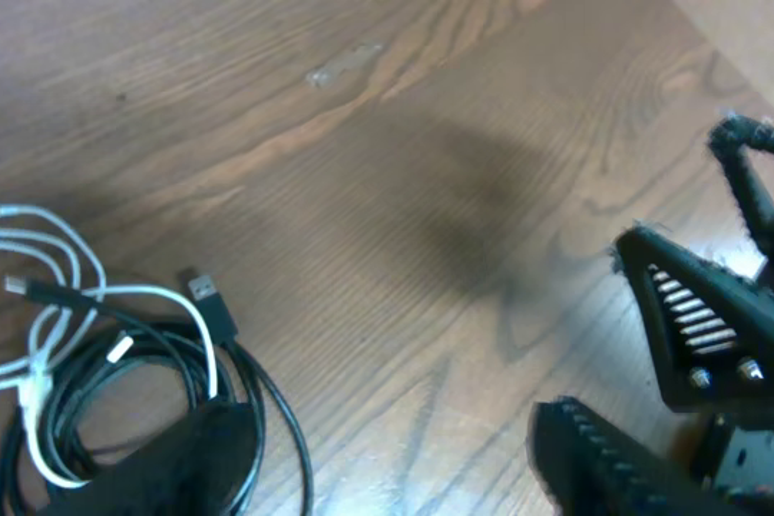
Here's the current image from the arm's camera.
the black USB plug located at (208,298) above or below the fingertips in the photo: Above.
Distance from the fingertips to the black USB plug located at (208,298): 0.198 m.
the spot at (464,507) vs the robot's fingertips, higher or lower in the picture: Lower.
